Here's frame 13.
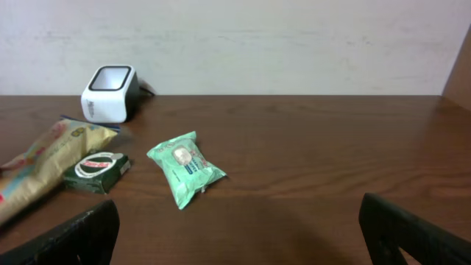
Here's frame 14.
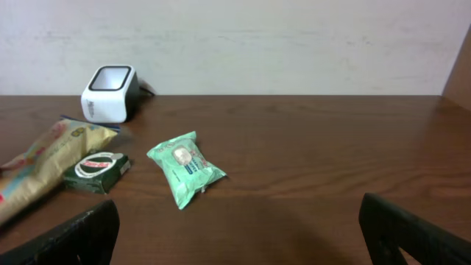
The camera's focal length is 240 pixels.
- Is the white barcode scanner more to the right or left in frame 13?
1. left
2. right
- 1.
